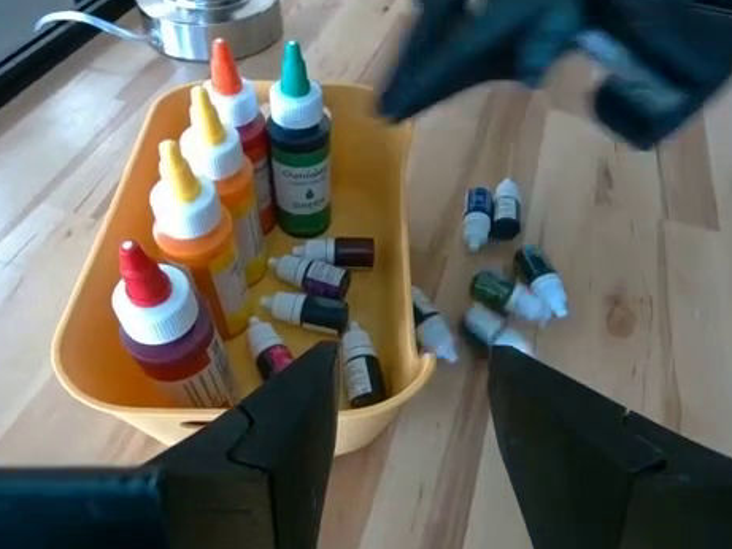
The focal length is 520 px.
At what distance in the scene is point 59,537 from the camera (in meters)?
0.04

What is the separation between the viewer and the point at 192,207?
0.21 m

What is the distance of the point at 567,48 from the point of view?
0.676 feet

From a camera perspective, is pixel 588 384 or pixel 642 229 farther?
pixel 642 229

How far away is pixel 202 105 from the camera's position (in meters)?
0.23

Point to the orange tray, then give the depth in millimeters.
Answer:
(104, 364), 203 millimeters

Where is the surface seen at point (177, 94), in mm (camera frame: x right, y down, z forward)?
(-106, -102, 292)

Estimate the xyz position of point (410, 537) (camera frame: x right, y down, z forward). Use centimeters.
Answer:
(2.0, 11.8, 22.8)

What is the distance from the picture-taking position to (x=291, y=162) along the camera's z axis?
28.5 cm

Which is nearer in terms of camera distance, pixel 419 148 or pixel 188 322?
pixel 188 322

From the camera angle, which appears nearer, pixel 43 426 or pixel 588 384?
pixel 43 426

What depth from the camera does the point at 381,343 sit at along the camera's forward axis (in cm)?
28.5

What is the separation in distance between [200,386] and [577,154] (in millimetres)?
334

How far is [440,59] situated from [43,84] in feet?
1.25

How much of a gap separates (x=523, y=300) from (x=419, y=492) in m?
0.12

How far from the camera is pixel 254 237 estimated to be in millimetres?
284

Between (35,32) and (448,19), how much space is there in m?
0.41

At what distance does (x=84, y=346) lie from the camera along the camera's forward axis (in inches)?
7.78
